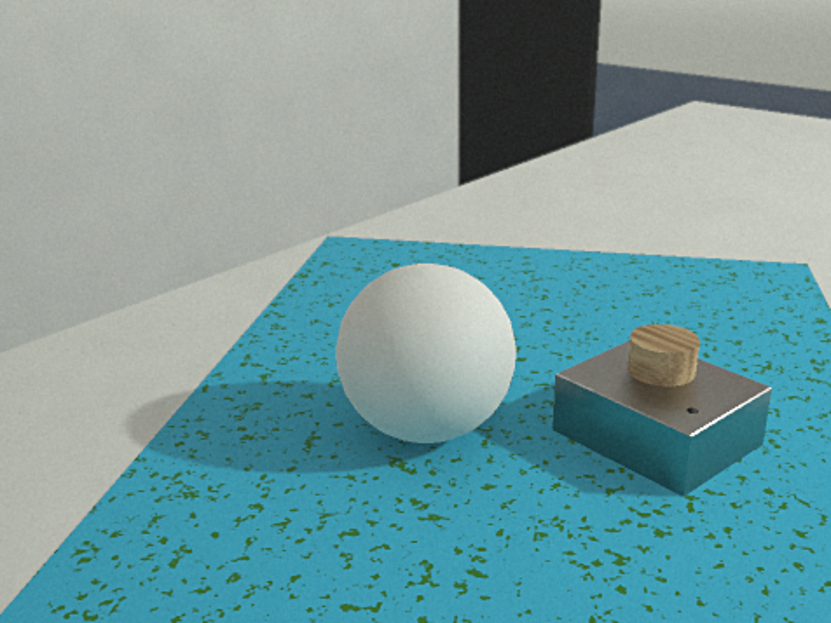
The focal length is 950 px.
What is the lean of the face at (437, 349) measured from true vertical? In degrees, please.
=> ~27 deg
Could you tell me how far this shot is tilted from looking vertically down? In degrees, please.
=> ~67 deg
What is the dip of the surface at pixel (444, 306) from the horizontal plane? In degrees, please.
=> ~36 deg
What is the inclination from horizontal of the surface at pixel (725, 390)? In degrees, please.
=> ~0 deg
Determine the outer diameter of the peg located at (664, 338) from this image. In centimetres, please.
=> ~2.6 cm
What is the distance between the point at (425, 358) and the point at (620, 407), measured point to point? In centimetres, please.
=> ~7.4 cm
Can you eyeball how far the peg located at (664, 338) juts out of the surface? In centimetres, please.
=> ~1.4 cm
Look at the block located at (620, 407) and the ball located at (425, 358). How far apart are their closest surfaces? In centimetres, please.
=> ~1.6 cm
